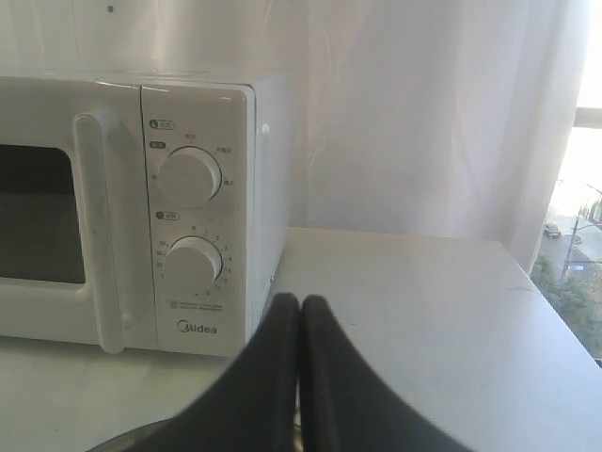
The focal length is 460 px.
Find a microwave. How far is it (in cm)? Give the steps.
Location: (203, 217)
Edge pixels: (145, 79), (145, 347)
Apparent size = 347 − 79 = 268 px
Real size ≈ 19.9 cm
Distance = focal length × real size / apparent size = 460 × 19.9 / 268 = 34.2 cm
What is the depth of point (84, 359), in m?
0.367
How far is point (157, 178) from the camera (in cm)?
30.3
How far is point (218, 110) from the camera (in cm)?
29.4
